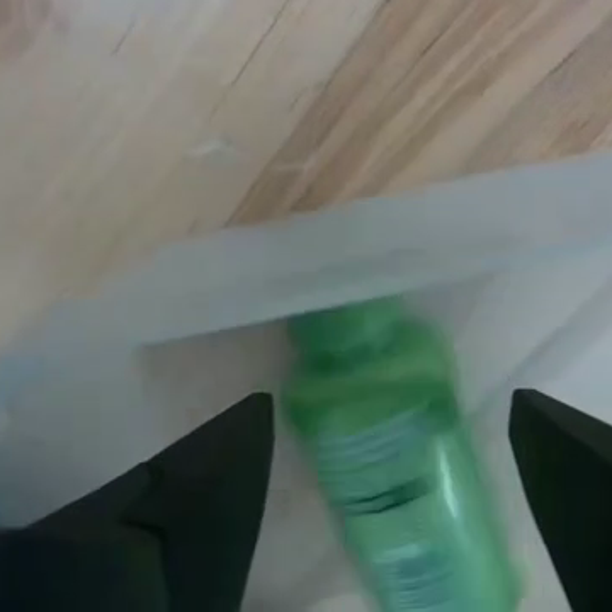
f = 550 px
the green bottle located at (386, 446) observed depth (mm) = 111
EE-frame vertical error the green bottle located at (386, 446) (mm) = 8 down
